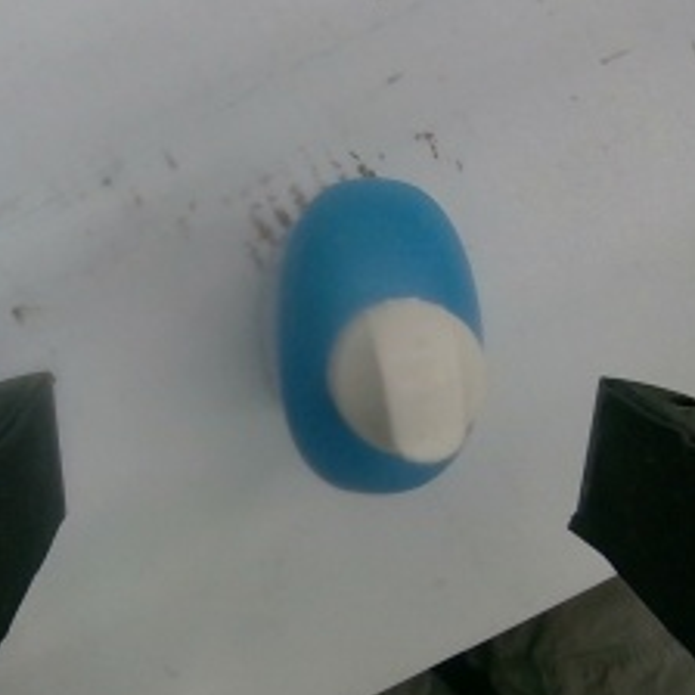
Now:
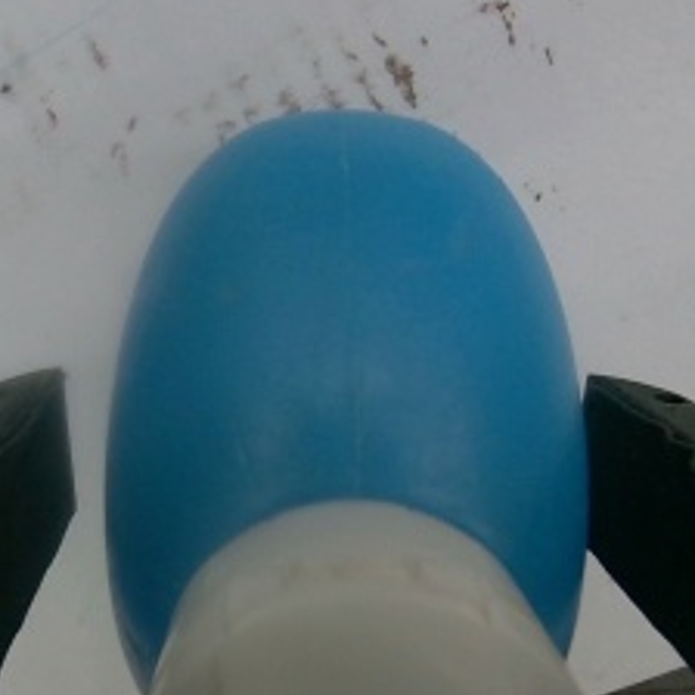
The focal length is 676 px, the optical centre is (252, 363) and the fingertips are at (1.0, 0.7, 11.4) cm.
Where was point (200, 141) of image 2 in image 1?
[238, 216]
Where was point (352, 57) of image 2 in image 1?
[336, 165]
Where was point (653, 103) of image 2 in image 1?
[525, 195]
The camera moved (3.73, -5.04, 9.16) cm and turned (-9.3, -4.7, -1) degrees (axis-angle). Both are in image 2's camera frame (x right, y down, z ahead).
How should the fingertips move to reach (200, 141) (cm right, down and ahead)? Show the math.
Same point in image 1: (238, 216)
Lens distortion: small
Corrected for the turn = (238, 216) rotated by (9.3, 4.7, 1) degrees = (298, 96)
Parallax in x = 298 − 200 = 98 px
Pixels from centre = 298 − 252 = 46 px
Depth = (focal length × move right − pixels from centre × move ahead) / parallax = (676 × 3.73 − 46 × 9.16) / 98 = (2521.48 − 421.36) / 98 = 2100.12 / 98 = 21.4 cm
Right of the camera = (x − centre x) × depth / focal length = (200 − 252) × 21.4 / 676 = -1.6 cm
Down from the camera = (y − centre y) × depth / focal length = (141 − 363) × 21.4 / 676 = -7.0 cm
Offset = (right, down, depth) − fingertips = (-1.6, -7.0, 21.4) − (1.0, 0.7, 11.4) = (-2.6, -7.7, 10.0) cm
Between the fingers? no
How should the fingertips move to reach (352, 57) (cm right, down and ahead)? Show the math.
Same point in image 1: (336, 165)
Lens distortion: small
Corrected for the turn = (336, 165) rotated by (9.3, 4.7, 1) degrees = (405, 37)
Parallax in x = 405 − 352 = 53 px
Pixels from centre = 405 − 252 = 153 px
Depth = (focal length × move right − pixels from centre × move ahead) / parallax = (676 × 3.73 − 153 × 9.16) / 53 = (2521.48 − 1401.48) / 53 = 1120 / 53 = 21.1 cm
Right of the camera = (x − centre x) × depth / focal length = (352 − 252) × 21.1 / 676 = 3.1 cm
Down from the camera = (y − centre y) × depth / focal length = (57 − 363) × 21.1 / 676 = -9.6 cm
Offset = (right, down, depth) − fingertips = (3.1, -9.6, 21.1) − (1.0, 0.7, 11.4) = (2.1, -10.3, 9.7) cm
Between the fingers? no
